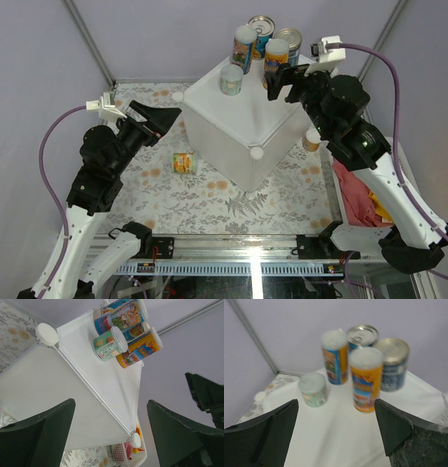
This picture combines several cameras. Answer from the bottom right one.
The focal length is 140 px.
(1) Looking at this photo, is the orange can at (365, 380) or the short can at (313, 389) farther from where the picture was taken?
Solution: the short can
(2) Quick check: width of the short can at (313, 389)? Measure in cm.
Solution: around 6.3 centimeters
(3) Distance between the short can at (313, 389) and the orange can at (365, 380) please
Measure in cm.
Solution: around 12.5 centimeters
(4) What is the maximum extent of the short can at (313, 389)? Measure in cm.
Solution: around 9.1 centimeters
